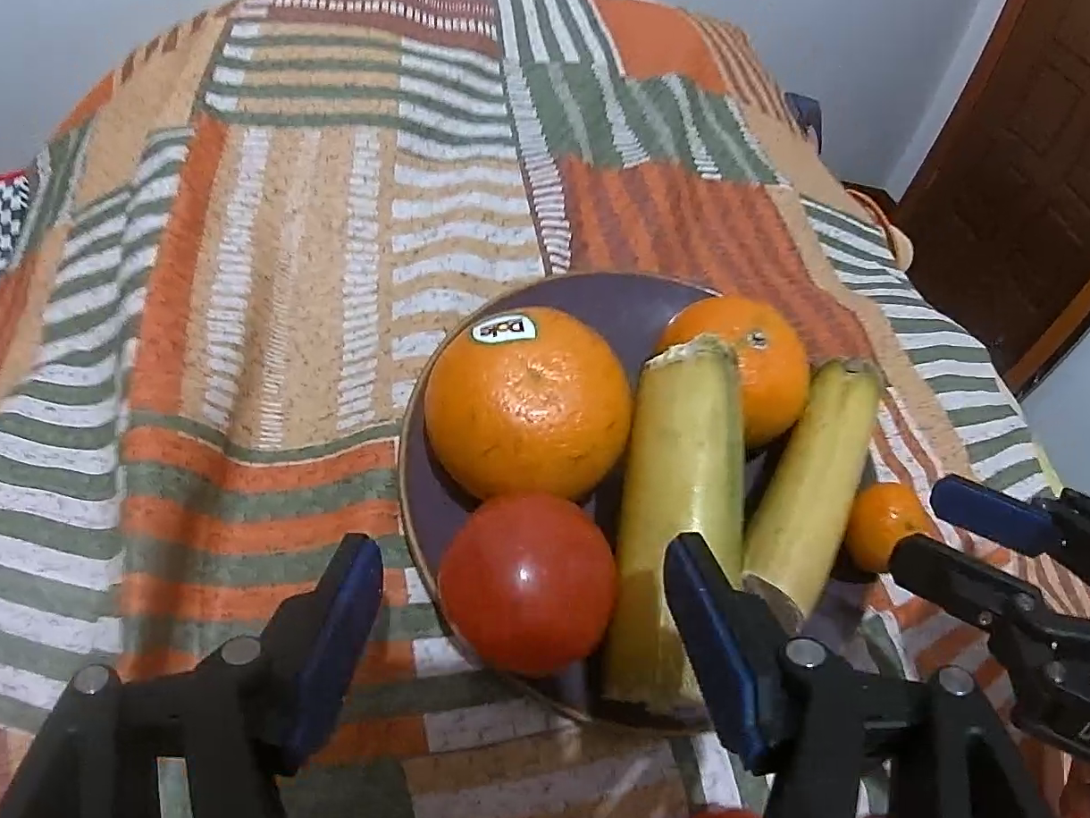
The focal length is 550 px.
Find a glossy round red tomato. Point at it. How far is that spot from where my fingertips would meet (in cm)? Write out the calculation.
Where the fingertips would meet: pixel (525, 546), depth ≈ 13.1 cm
Glossy round red tomato: pixel (526, 569), depth ≈ 13.1 cm
Forward = object depth - fingertip depth = 13.1 - 13.1 = 0.0 cm
Right of the fingertips ≈ 0.0 cm
Down from the fingertips ≈ 0.6 cm
Distance = √(forward² + right² + down²) = √(0.0² + 0.0² + 0.6²) = 0.6 cm
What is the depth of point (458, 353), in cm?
16.8
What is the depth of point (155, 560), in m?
0.133
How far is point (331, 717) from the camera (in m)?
0.075
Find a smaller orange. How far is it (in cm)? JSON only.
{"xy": [889, 513], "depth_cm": 16.3}
